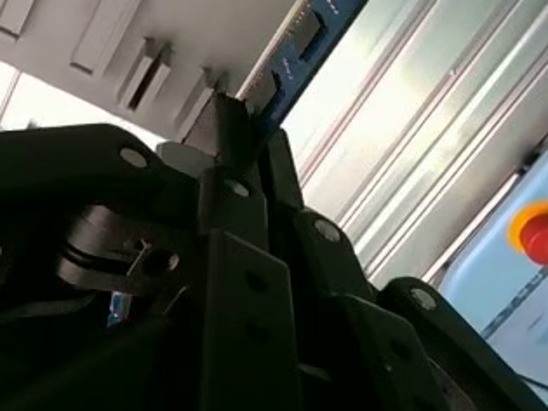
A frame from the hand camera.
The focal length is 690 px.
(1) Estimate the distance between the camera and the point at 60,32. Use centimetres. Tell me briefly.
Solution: The camera is 35.3 centimetres from the point at 60,32.
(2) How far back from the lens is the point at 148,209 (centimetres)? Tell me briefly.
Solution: Somewhere near 11.3 centimetres.
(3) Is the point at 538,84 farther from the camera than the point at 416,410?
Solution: Yes
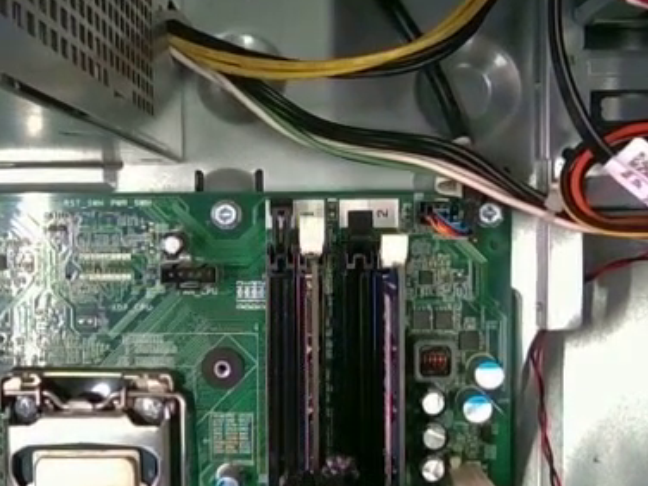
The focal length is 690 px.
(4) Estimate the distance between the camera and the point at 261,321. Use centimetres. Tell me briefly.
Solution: The camera is 19.0 centimetres from the point at 261,321.
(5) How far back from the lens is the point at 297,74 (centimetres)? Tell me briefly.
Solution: Somewhere near 16.5 centimetres.
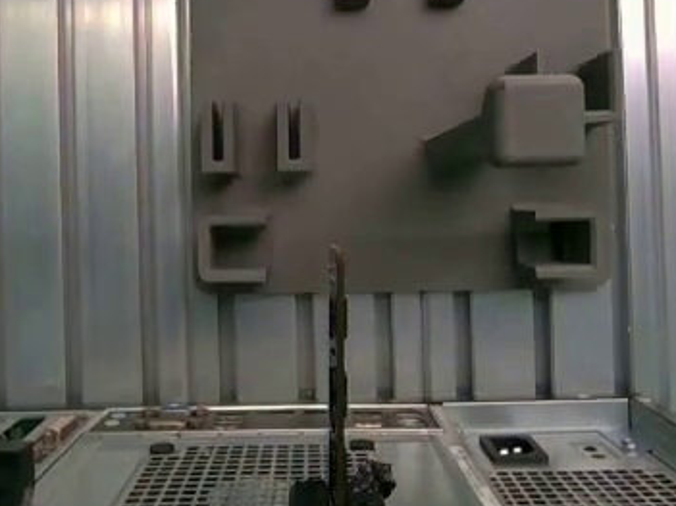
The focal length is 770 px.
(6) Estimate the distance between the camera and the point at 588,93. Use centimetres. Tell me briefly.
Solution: The camera is 36.7 centimetres from the point at 588,93.
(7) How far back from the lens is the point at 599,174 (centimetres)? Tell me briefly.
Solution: Somewhere near 38.4 centimetres.
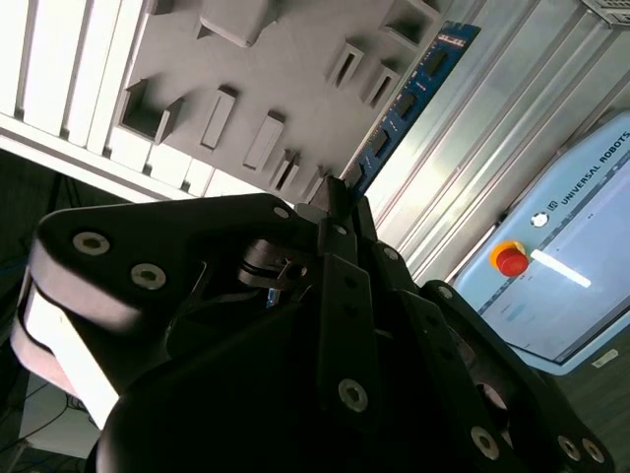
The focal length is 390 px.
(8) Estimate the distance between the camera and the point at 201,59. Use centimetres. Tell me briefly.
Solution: The camera is 32.7 centimetres from the point at 201,59.
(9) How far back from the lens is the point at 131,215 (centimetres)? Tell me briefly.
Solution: Somewhere near 8.5 centimetres.
